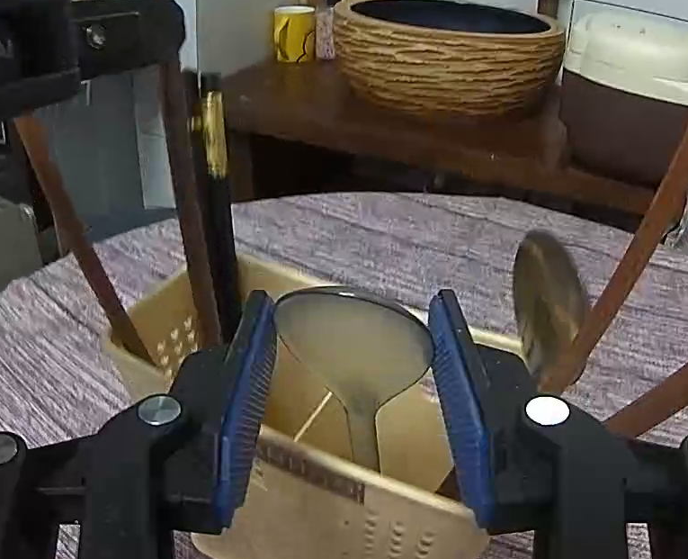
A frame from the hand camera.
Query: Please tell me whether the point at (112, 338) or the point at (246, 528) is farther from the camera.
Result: point at (246, 528)
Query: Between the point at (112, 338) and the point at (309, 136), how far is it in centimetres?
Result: 65.3
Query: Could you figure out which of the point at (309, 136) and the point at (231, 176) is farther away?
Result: point at (231, 176)
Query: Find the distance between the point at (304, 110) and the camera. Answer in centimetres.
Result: 80.7
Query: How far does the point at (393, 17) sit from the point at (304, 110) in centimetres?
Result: 30.0
